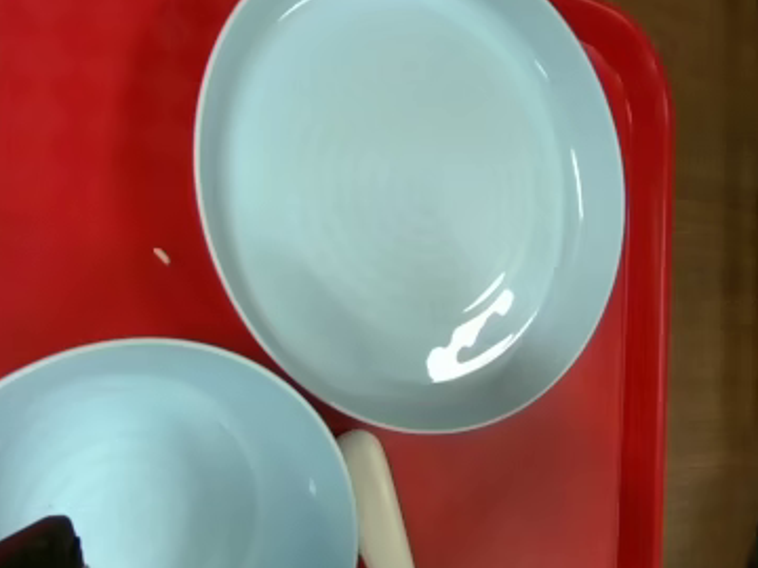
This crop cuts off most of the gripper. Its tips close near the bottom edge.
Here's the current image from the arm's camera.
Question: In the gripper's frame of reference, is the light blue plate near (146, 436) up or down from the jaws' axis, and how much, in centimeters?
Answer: Down 5.8 centimeters.

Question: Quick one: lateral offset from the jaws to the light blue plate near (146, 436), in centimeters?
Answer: Left 8.6 centimeters.

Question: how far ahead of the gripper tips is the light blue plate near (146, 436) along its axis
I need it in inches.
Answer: 4.1 inches.

